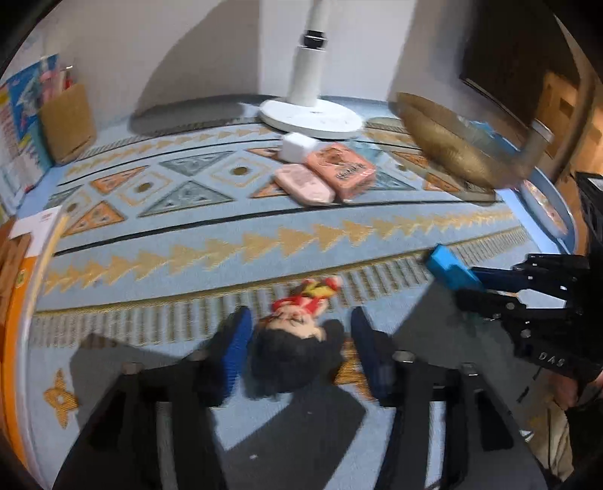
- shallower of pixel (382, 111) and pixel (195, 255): pixel (195, 255)
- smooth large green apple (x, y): no smooth large green apple visible
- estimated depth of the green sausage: not visible
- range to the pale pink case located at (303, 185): 7.6 inches
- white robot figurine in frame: no
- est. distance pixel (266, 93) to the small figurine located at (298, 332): 16.4 inches
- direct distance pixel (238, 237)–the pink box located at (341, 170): 4.2 inches
